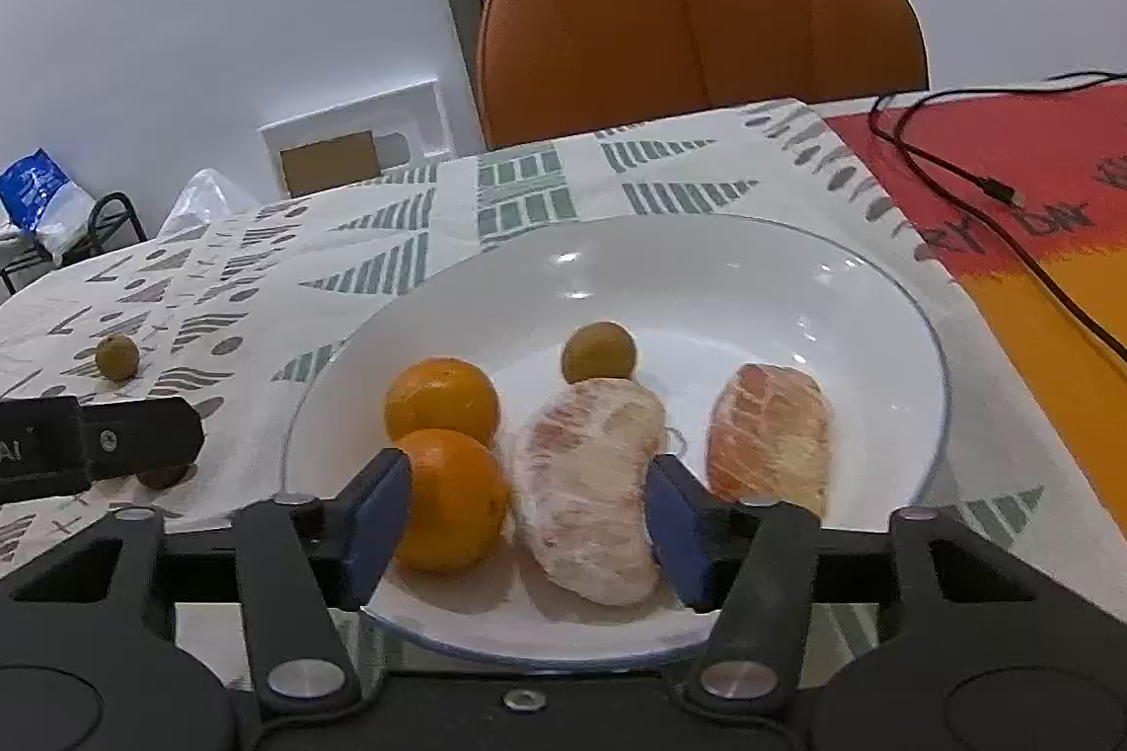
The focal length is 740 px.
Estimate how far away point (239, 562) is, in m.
0.076
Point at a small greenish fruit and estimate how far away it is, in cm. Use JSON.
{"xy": [600, 352], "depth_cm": 25.3}
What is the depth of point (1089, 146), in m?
0.360
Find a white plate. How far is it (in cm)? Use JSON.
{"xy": [879, 331], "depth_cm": 21.6}
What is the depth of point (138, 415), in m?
0.152
